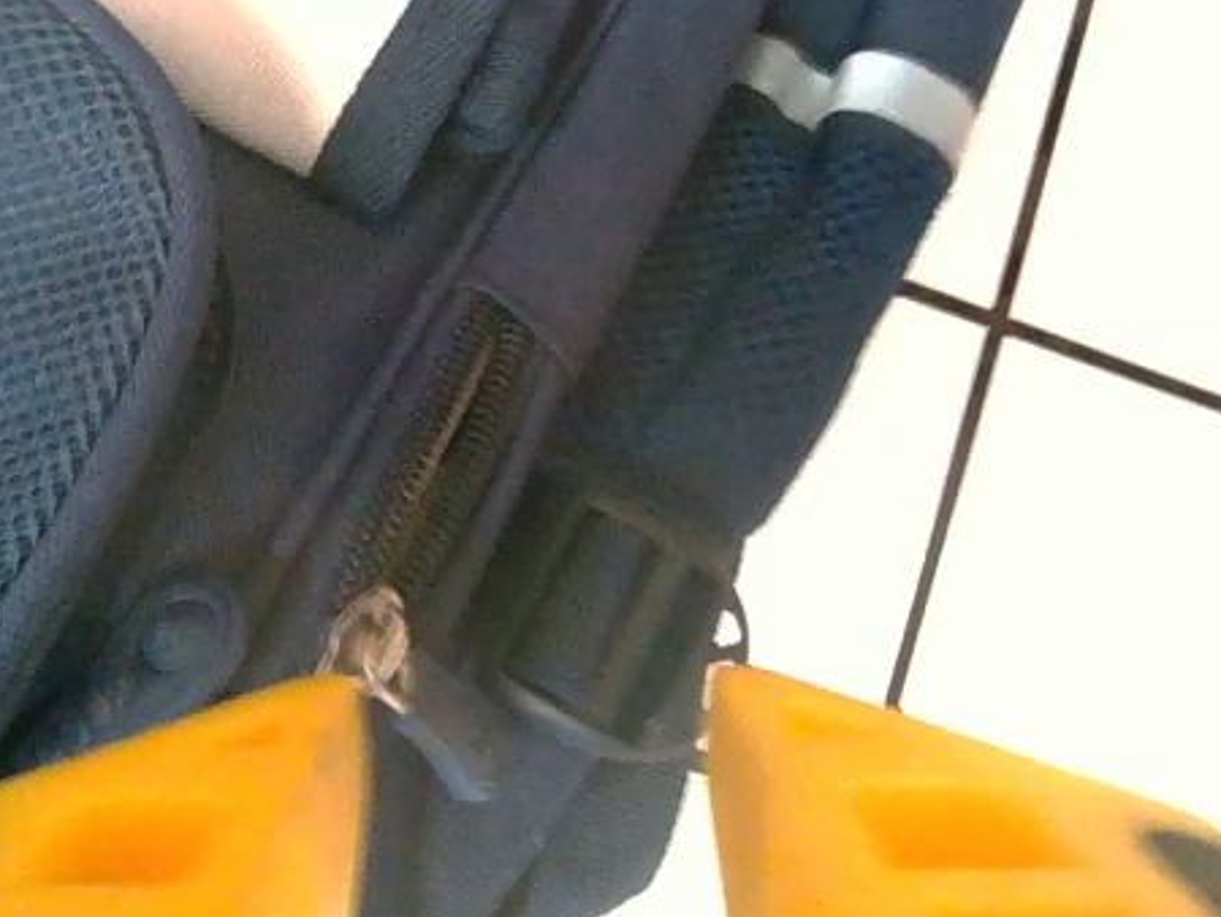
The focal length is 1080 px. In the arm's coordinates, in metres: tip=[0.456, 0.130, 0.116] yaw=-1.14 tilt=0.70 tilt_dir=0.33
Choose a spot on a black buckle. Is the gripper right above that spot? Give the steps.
Black buckle: at (595, 609)
Where the gripper would land: (499, 678)
Offset right in the image: about 0.013 m
Offset up in the image: about 0.009 m
Image right, in the arm's axes = (cos(yaw), sin(yaw)) = (cos(-1.14), sin(-1.14)) = (0.418, -0.909)
Image up, in the arm's axes = (-sin(yaw), cos(yaw)) = (0.909, 0.418)
Move = offset right * image right + offset up * image up = 0.013 * (0.418, -0.909) + 0.009 * (0.909, 0.418) = (0.014, -0.008) m
Goal = tip + move = (0.456, 0.130) + (0.014, -0.008) = (0.470, 0.122) m
Length of the move = sqrt(0.014^2 + (-0.008)^2) = 0.016 m
Lined up (within 0.02 m)? 0.016 < 0.02, so yes
